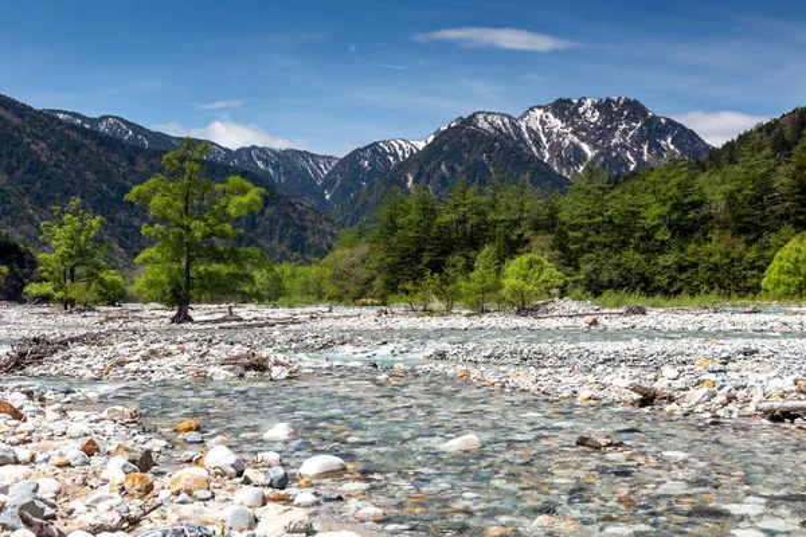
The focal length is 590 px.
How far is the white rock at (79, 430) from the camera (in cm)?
648.4
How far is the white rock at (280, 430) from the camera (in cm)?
687.9
